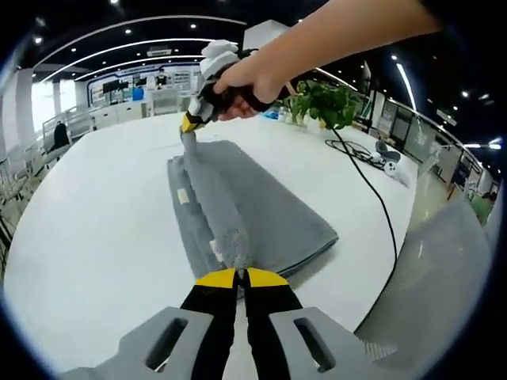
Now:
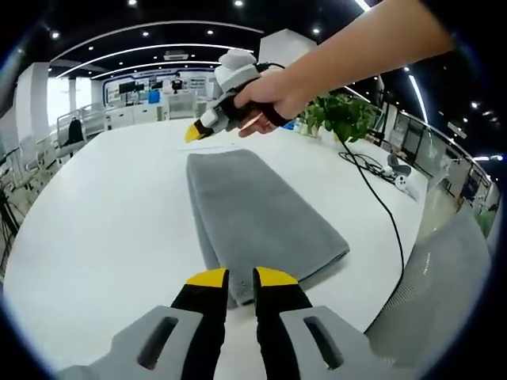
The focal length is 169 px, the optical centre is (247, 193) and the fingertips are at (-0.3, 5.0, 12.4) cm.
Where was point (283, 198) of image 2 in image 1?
[268, 190]
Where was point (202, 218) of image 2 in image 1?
[185, 216]
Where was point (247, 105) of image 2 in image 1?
[227, 91]
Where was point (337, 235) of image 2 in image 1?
[325, 224]
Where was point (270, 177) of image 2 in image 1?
[253, 169]
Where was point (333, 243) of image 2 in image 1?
[322, 232]
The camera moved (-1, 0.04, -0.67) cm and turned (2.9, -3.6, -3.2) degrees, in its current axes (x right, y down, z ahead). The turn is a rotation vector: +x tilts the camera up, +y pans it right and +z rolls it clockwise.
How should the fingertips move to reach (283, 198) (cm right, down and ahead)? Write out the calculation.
Match in image 1: (268, 190)
Lens distortion: small
Without the rotation = (268, 190) rotated by (-2.9, 3.6, 3.2) degrees = (279, 200)
Disparity in x = 279 - 283 = -4 px, too small to triangulate
Depth by eye ≈ 29.4 cm
Right of the camera = (x - centre x) × depth / focal length = (283 - 247) × 29.4 / 169 = 6.3 cm
Down from the camera = (y - centre y) × depth / focal length = (198 - 193) × 29.4 / 169 = 0.9 cm
From the fingertips = (right, down, depth) - fingertips = (6.3, 0.9, 29.4) - (-0.3, 5.0, 12.4) = (6.6, -4.1, 17.0) cm
Between the fingers? no
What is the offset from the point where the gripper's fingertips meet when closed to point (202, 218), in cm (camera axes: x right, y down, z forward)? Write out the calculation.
Match in image 1: (185, 216)
Lens distortion: small
Without the rotation = (185, 216) rotated by (-2.9, 3.6, 3.2) degrees = (195, 221)
Disparity in x = 195 - 202 = -7 px, too small to triangulate
Depth by eye ≈ 23.6 cm
Right of the camera ≈ -6.6 cm
Down from the camera ≈ 3.7 cm
From the fingertips = (right, down, depth) - fingertips = (-6.6, 3.7, 23.6) - (-0.3, 5.0, 12.4) = (-6.3, -1.3, 11.2) cm
Between the fingers? no
